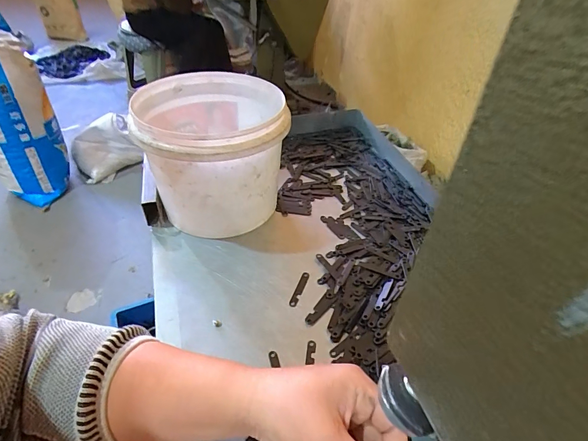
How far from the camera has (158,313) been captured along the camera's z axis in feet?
1.305

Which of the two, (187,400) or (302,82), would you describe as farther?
(302,82)

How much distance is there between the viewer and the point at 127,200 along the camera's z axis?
1812 mm

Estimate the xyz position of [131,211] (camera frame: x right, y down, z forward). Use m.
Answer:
(-0.792, -0.041, 1.770)

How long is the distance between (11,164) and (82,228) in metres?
0.380

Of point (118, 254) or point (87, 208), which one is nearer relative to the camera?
point (118, 254)

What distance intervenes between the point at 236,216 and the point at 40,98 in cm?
157.8

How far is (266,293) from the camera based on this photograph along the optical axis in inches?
16.52

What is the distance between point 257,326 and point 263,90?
1.014 feet

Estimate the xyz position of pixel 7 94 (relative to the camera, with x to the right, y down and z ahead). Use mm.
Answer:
(-1106, -484, 1417)

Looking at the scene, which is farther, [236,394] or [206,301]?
[206,301]

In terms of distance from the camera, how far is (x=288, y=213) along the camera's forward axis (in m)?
0.528

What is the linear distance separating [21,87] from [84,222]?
602 mm

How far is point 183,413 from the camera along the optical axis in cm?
25.8

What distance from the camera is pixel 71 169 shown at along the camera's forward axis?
1846 mm

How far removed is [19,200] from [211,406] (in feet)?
6.090

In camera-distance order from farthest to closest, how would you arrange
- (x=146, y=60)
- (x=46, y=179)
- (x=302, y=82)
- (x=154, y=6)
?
(x=302, y=82), (x=146, y=60), (x=154, y=6), (x=46, y=179)

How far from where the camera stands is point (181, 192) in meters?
0.429

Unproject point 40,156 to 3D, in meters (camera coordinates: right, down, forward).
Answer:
(-1.117, -0.281, 1.613)

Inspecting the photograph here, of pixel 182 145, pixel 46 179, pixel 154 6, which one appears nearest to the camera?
pixel 182 145

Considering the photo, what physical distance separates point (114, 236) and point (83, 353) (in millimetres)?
1540

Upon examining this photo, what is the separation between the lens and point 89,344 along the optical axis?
28.5 centimetres

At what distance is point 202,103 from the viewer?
533 millimetres
